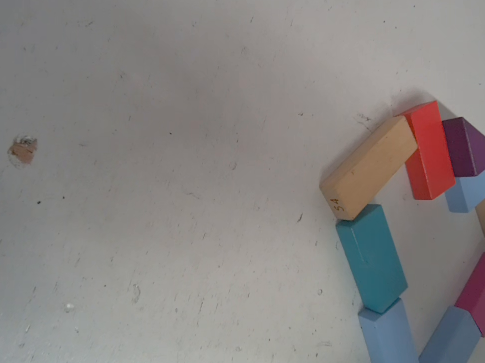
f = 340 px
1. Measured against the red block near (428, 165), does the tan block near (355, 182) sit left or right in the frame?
left
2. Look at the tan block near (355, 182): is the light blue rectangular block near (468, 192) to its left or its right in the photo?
right
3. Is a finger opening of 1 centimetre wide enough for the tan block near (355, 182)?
no
